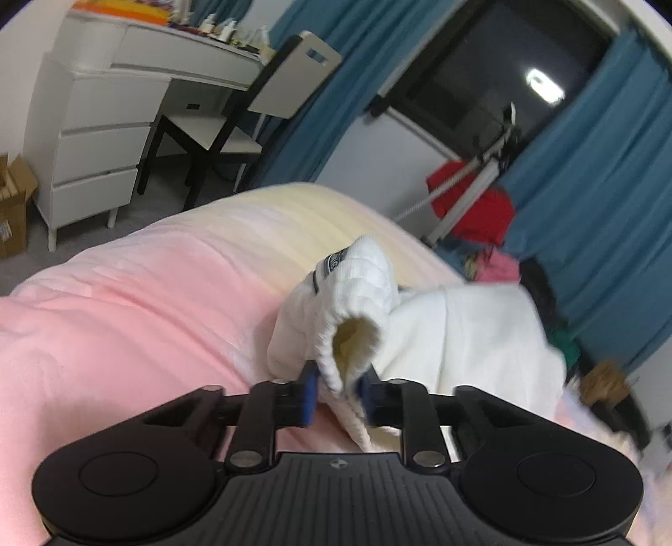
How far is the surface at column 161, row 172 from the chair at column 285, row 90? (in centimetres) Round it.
95 centimeters

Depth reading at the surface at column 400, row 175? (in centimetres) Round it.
162 centimeters

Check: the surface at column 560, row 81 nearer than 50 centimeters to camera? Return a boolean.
false

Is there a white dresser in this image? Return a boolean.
true

